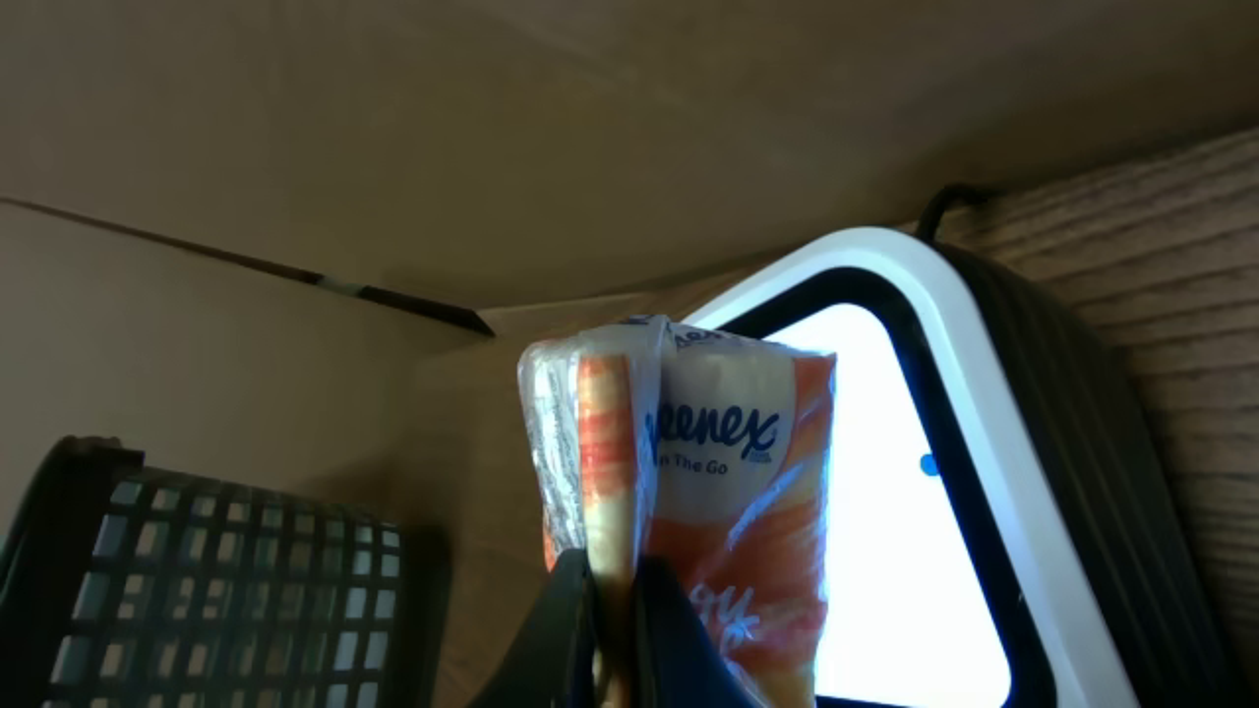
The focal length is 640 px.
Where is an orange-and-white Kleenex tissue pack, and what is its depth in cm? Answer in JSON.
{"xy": [679, 412], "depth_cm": 9.3}
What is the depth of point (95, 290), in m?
0.760
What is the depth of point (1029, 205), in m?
0.185
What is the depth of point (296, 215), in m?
0.417
